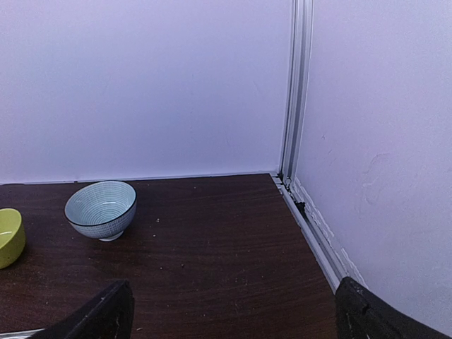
(1) Right or left: which way to slide the gripper toward the blue-white bowl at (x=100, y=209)?
Solution: Left.
(2) Along the approach direction, how far is the blue-white bowl past the fingertips?
Solution: It's 21.9 cm.
